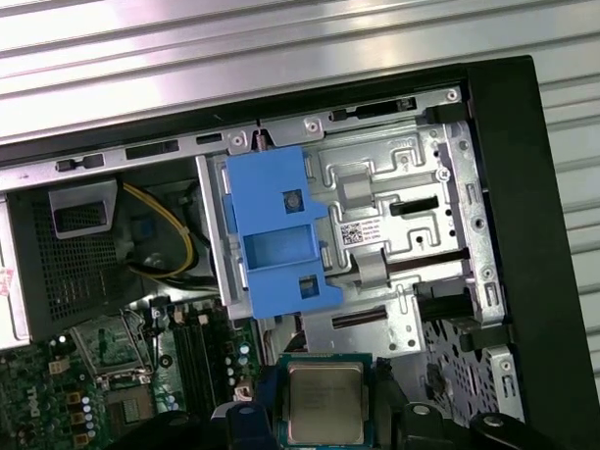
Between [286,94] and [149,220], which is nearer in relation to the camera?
[286,94]

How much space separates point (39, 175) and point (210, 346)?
0.652 feet

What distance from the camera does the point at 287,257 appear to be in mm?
198

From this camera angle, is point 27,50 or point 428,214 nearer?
point 428,214

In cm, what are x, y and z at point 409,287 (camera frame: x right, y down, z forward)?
(5.7, 3.3, 20.1)

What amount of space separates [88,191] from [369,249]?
151mm

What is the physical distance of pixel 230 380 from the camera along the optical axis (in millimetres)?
331

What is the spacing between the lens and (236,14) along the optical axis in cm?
36.9

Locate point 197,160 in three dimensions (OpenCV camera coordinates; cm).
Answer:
(-5.2, -3.3, 19.7)

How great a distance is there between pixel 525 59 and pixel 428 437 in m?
0.192

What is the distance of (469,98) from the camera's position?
195 mm

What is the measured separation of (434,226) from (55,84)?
14.53 inches

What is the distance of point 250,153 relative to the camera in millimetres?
194

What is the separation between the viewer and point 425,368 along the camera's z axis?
14.03 inches

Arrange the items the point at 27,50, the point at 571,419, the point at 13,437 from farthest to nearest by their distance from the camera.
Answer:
the point at 27,50
the point at 13,437
the point at 571,419

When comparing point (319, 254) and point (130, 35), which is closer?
point (319, 254)

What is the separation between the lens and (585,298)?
0.349 meters

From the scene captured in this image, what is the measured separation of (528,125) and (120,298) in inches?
11.95

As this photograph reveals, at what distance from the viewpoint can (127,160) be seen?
0.196m

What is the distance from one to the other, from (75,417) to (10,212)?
22.1cm

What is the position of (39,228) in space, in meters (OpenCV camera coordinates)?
(-0.152, 0.002, 0.226)

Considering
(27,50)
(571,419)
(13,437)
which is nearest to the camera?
(571,419)

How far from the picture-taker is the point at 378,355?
0.198 meters
